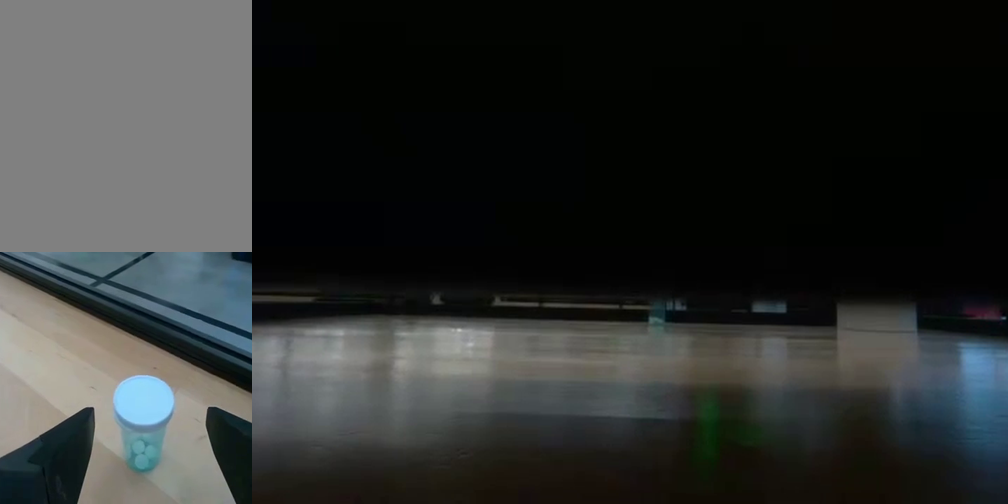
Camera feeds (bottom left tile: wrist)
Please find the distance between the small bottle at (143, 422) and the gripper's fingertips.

2 centimetres.

